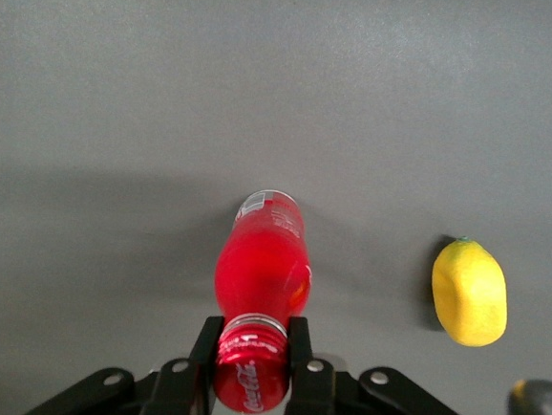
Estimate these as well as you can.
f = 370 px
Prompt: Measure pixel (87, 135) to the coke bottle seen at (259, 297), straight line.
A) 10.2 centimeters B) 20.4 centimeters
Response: B) 20.4 centimeters

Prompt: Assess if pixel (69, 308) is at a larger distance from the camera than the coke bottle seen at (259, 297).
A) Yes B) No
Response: A) Yes

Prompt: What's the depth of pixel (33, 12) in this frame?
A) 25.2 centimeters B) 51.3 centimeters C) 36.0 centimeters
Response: A) 25.2 centimeters

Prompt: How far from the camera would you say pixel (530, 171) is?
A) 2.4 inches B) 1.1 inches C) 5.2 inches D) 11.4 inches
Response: D) 11.4 inches

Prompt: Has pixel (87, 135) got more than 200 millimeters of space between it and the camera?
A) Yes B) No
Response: A) Yes

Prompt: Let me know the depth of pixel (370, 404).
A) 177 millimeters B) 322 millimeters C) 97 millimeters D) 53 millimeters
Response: C) 97 millimeters

